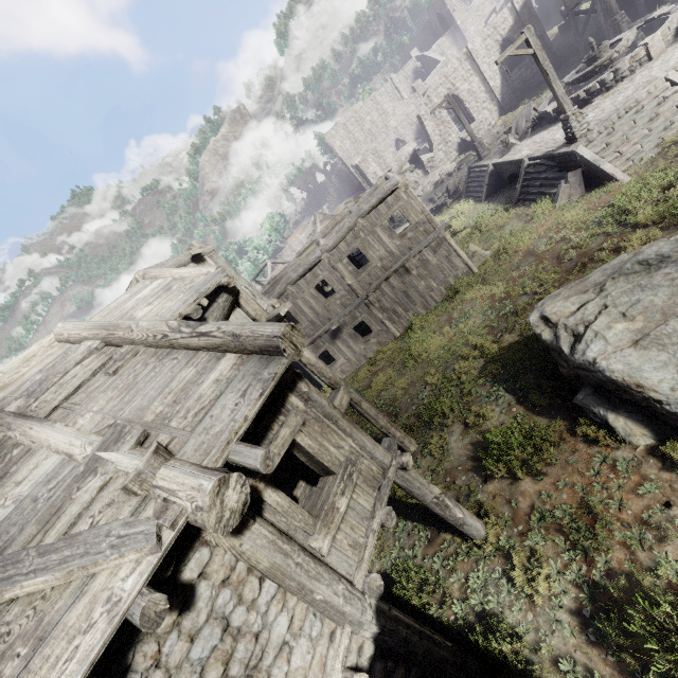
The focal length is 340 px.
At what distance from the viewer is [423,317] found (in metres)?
15.7

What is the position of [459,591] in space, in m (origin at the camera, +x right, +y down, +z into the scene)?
(2.39, 5.03, 6.74)

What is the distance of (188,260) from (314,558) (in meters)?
8.88

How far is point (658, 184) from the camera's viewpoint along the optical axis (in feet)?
36.7

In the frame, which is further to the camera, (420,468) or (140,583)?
(420,468)

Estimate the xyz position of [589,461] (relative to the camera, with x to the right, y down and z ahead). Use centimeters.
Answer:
(498, 243, 674)

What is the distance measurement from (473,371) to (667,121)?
12.2 metres

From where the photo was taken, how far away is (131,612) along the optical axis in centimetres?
278

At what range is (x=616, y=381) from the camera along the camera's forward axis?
20.5 feet

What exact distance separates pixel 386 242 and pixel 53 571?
47.4 ft

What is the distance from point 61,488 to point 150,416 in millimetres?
1157

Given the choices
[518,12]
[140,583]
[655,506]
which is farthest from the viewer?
[518,12]

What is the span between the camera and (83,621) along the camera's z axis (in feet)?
9.15

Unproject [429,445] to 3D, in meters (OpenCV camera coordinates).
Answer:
(2.70, 3.17, 10.10)

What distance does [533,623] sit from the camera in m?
5.62

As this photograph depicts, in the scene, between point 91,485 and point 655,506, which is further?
point 655,506

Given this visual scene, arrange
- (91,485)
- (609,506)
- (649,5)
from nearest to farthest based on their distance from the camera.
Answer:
1. (91,485)
2. (609,506)
3. (649,5)

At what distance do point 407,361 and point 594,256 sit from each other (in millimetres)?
7335

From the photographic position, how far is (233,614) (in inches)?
146

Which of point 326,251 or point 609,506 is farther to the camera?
point 326,251

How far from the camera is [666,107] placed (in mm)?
12711

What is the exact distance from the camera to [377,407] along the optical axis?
13453 mm

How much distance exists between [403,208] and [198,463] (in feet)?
44.6
